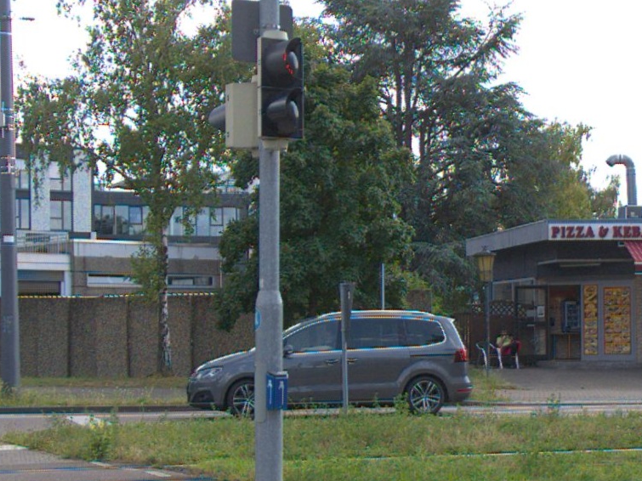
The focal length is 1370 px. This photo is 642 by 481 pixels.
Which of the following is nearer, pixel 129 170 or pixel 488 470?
pixel 488 470

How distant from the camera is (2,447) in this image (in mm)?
16848

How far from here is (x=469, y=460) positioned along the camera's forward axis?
13.4 m

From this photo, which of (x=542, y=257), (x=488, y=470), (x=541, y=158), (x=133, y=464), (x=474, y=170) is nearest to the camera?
(x=488, y=470)

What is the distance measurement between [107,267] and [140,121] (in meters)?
26.8

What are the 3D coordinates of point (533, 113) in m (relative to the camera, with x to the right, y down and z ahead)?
(9.92, -5.65, 63.92)

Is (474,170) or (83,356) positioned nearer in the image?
(83,356)

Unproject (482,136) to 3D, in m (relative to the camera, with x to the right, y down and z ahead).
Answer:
(7.38, -4.53, 62.51)

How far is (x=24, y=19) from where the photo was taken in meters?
27.1

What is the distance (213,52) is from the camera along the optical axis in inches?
1537

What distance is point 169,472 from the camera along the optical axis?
1383 cm

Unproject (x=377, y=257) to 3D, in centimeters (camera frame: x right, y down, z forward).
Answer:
(141, 42, 3453)

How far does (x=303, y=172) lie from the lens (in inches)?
1302

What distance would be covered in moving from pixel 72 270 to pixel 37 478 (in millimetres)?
49069

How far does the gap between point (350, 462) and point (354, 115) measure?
22183 mm

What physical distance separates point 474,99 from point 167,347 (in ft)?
93.8

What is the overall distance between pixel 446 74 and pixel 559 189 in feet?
25.9

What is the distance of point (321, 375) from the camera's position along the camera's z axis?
22.5 metres

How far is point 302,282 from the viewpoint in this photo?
33389 mm

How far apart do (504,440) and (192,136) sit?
2149cm

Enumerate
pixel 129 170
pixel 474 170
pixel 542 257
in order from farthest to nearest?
1. pixel 474 170
2. pixel 542 257
3. pixel 129 170

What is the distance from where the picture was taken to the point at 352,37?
6890 cm

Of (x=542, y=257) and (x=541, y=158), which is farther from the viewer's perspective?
(x=541, y=158)
